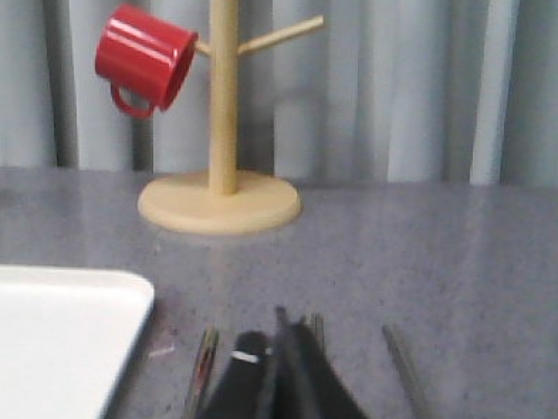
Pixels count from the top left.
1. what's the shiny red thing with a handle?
a mug
2. How far from the camera would you say the mug tree near (223,51) is, in cm?
About 59.4 cm.
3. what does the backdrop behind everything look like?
grey with vertical folds
4. When you look at this photo, can you tell me which of the two, the surface at (51,399) or the surface at (440,253), is positioned farther away from the camera that took it?
The surface at (440,253).
5. Between the surface at (381,334) and the surface at (108,257), how much farther out is the latter, in cm?
About 9.4 cm.
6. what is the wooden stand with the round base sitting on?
a grey speckled surface
